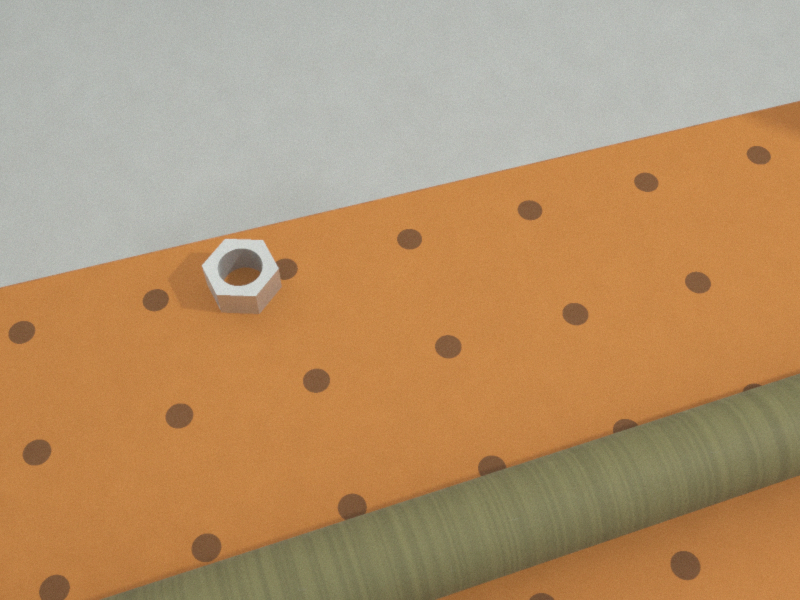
Can you tell if point (359, 521) is more than 200mm away from the camera?
yes
Can you tell if the nut near (237, 259) is more than 540mm away from the camera?
no
Can you tell if point (52, 209) is more than 920mm away from the camera?
yes
Can you tell if point (568, 233) is more than 600mm away from the camera?
no
Can you tell if point (127, 431) is more than 100mm away from the camera?
yes
Can you tell if point (685, 456) is more than 160mm away from the camera?
yes
Compute the depth of point (338, 127) in camera coordinates. [mm] Number only.
1508
